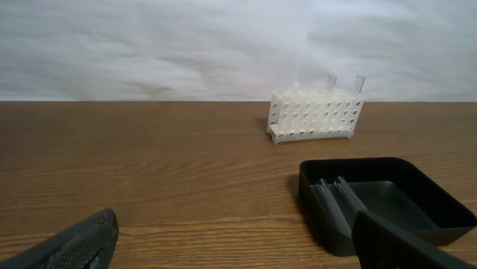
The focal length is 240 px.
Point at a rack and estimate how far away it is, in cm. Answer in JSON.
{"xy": [317, 116], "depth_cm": 47.1}
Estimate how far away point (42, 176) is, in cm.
35.7
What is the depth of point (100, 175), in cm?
36.7
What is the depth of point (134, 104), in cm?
58.5
